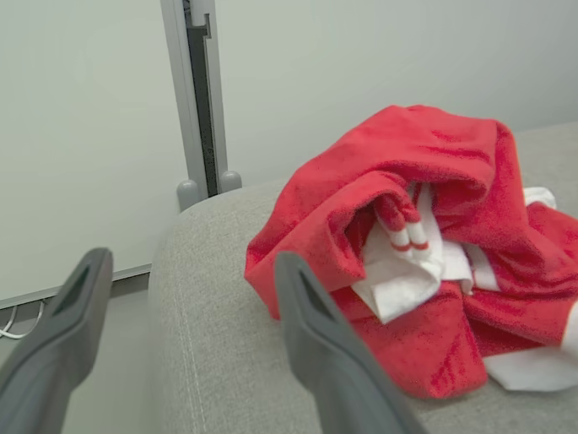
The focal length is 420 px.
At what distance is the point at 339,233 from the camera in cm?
19.4

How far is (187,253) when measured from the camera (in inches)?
15.13

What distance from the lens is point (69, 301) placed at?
0.269 feet

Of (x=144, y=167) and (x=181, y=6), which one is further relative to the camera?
(x=144, y=167)

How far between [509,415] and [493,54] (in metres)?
0.755

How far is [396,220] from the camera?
19.7 centimetres

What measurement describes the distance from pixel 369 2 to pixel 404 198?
1.942 ft

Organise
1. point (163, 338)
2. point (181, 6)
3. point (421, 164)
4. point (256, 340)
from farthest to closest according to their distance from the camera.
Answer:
point (181, 6) > point (163, 338) > point (256, 340) > point (421, 164)

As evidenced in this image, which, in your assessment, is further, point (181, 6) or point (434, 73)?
point (434, 73)

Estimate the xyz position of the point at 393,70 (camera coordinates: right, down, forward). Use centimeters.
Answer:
(17.3, -25.0, 76.8)

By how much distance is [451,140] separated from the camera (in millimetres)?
239

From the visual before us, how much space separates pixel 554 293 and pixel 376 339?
87 mm

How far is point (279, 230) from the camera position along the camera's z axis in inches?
9.61

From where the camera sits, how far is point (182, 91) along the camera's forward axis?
0.643m

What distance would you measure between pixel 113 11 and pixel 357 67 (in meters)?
0.402

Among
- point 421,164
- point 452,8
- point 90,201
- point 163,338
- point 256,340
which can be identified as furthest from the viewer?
point 452,8

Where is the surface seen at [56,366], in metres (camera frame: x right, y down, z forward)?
(-0.042, 0.027, 0.067)

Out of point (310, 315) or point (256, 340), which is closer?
point (310, 315)

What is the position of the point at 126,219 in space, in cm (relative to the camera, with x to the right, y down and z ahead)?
(-29.2, 0.2, 70.8)

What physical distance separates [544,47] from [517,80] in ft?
0.220

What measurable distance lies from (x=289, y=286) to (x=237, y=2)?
613 millimetres

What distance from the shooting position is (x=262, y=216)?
1.329ft

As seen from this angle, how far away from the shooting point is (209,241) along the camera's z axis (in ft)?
1.266
